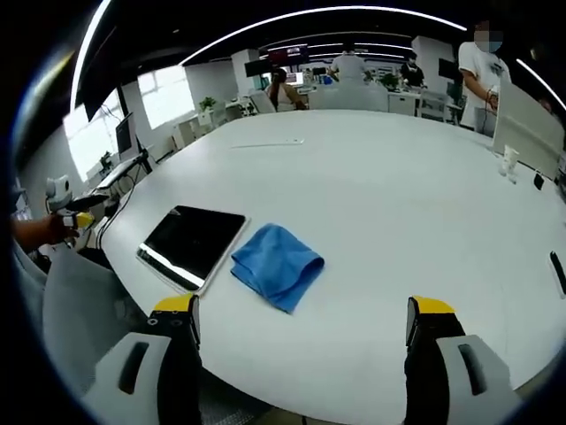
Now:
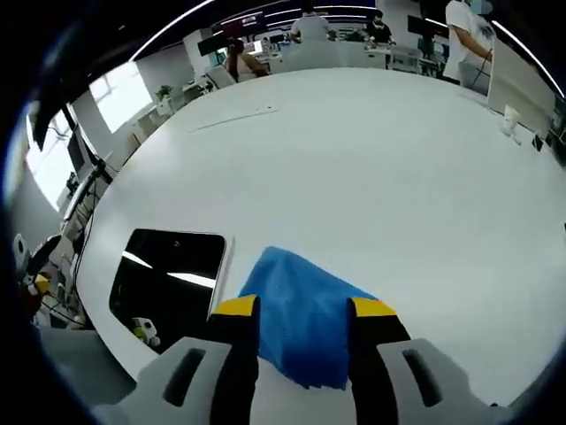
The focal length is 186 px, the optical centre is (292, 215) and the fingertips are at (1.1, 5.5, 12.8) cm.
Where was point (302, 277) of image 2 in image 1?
[284, 240]
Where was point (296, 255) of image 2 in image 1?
[285, 229]
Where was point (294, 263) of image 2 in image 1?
[282, 232]
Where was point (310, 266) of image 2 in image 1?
[290, 236]
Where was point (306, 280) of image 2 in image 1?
[286, 242]
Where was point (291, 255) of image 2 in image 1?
[281, 228]
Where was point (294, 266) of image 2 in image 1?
[281, 233]
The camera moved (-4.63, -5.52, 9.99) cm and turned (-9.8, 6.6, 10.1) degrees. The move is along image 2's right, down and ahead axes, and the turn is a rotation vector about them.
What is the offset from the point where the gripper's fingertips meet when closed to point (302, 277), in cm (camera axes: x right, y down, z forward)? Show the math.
Match in image 1: (284, 240)
Lens distortion: small
With the camera's turn undone = (284, 240) rotated by (9.8, -6.6, -10.1) degrees = (264, 211)
Shift in y = 211 − 277 = -66 px
Pixels from centre = 211 − 215 = -4 px
Depth = (focal length × move down − pixels from centre × move ahead) / shift = (186 × (-5.52) − (-4) × 9.99) / (-66) = (-1026.72 − (-39.96)) / (-66) = -986.76 / (-66) = 15.0 cm
Right of the camera ≈ 0.8 cm
Down from the camera ≈ 5.2 cm
Offset = (right, down, depth) − fingertips = (0.8, 5.2, 15.0) − (1.1, 5.5, 12.8) = (-0.3, -0.3, 2.2) cm
If I closed now, would that point be between the fingertips? no
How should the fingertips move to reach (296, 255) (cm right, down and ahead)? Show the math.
Match in image 1: (285, 229)
Lens distortion: small
With the camera's turn undone = (285, 229) rotated by (9.8, -6.6, -10.1) degrees = (263, 200)
Shift in y = 200 − 255 = -55 px
Pixels from centre = 200 − 215 = -15 px
Depth = (focal length × move down − pixels from centre × move ahead) / shift = (186 × (-5.52) − (-15) × 9.99) / (-55) = (-1026.72 − (-149.85)) / (-55) = -876.87 / (-55) = 15.9 cm
Right of the camera = (x − centre x) × depth / focal length = (296 − 292) × 15.9 / 186 = 0.3 cm
Down from the camera = (y − centre y) × depth / focal length = (255 − 215) × 15.9 / 186 = 3.4 cm
Offset = (right, down, depth) − fingertips = (0.3, 3.4, 15.9) − (1.1, 5.5, 12.8) = (-0.8, -2.1, 3.1) cm
If I closed now, would that point be between the fingertips? no
